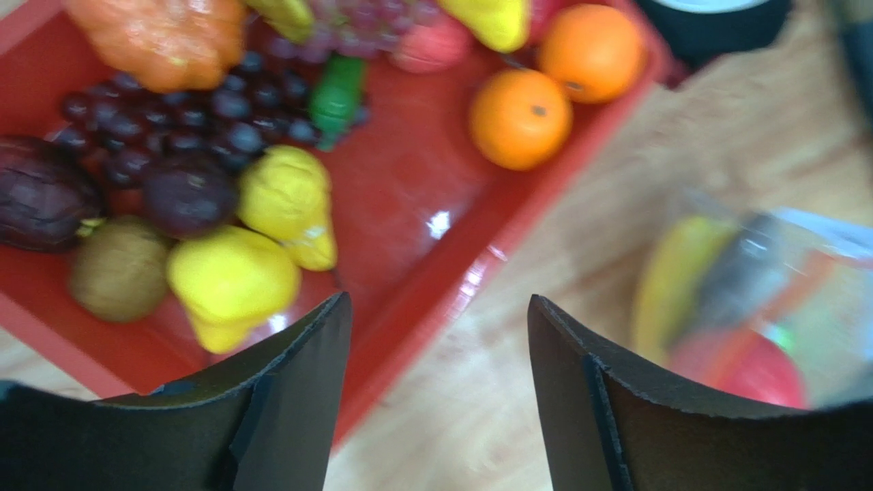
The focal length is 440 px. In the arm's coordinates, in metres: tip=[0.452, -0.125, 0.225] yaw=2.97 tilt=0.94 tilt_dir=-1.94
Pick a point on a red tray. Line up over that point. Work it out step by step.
Red tray: pixel (438, 212)
Going straight down, the gripper lands at: (374, 281)
Offset right in the image ≈ 0.052 m
Offset up in the image ≈ 0.058 m
Image right, in the arm's axes = (cos(yaw), sin(yaw)) = (cos(2.97), sin(2.97)) = (-0.985, 0.171)
Image up, in the arm's axes = (-sin(yaw), cos(yaw)) = (-0.171, -0.985)
Move = offset right × image right + offset up × image up = 0.052 × (-0.985, 0.171) + 0.058 × (-0.171, -0.985) = (-0.061, -0.048) m
Target = tip + move = (0.452, -0.125) + (-0.061, -0.048) = (0.391, -0.173) m
Length of the move = √((-0.061)² + (-0.048)²) = 0.078 m
Lined up before the move (within 0.02 m)? 0.078 ≥ 0.02, so no
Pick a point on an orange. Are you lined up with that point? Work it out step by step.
Orange: pixel (522, 110)
Going straight down, the gripper lands at: (374, 281)
Offset right in the image ≈ 0.097 m
Offset up in the image ≈ 0.125 m
Image right, in the arm's axes = (cos(yaw), sin(yaw)) = (cos(2.97), sin(2.97)) = (-0.985, 0.171)
Image up, in the arm's axes = (-sin(yaw), cos(yaw)) = (-0.171, -0.985)
Move = offset right × image right + offset up × image up = 0.097 × (-0.985, 0.171) + 0.125 × (-0.171, -0.985) = (-0.117, -0.107) m
Target = tip + move = (0.452, -0.125) + (-0.117, -0.107) = (0.335, -0.232) m
Length of the move = √((-0.117)² + (-0.107)²) = 0.159 m
Lined up (within 0.02 m)? 0.159 ≥ 0.02, so no
